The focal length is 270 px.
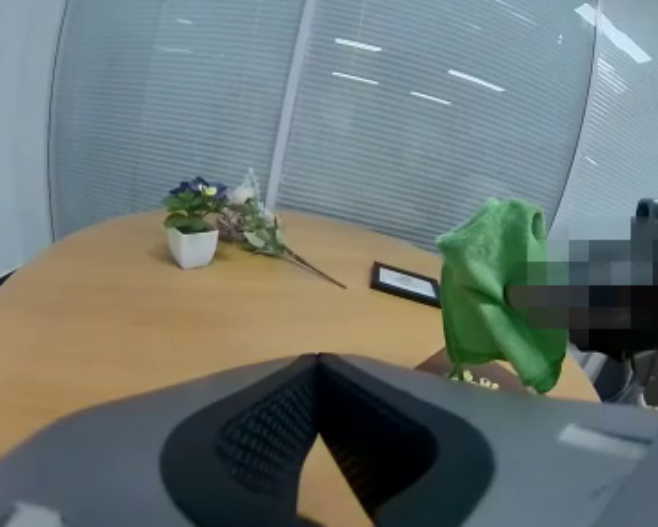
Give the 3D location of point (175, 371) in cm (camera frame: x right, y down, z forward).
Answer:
(-15.4, 11.4, 25.3)

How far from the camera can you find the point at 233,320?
1.147ft

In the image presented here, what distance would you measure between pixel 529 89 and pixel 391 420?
1.15m

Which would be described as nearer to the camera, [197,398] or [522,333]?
[197,398]

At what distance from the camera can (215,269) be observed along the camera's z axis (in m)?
0.45

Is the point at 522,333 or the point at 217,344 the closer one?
the point at 522,333

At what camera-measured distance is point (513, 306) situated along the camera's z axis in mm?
179

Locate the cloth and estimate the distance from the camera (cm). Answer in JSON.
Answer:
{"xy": [497, 289], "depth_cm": 18.0}

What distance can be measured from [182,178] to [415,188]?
813 mm

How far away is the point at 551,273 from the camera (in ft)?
0.52

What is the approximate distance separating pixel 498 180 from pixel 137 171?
4.347 ft

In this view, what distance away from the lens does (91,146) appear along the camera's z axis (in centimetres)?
80.3

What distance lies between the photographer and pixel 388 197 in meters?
0.90

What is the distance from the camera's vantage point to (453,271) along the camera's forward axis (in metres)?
0.19

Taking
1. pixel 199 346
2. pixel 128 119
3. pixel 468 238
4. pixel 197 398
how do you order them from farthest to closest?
pixel 128 119 → pixel 199 346 → pixel 468 238 → pixel 197 398

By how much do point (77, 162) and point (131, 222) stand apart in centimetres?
75.7

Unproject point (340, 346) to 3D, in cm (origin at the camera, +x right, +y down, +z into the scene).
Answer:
(1.6, 11.0, 36.2)

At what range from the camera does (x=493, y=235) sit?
173 millimetres
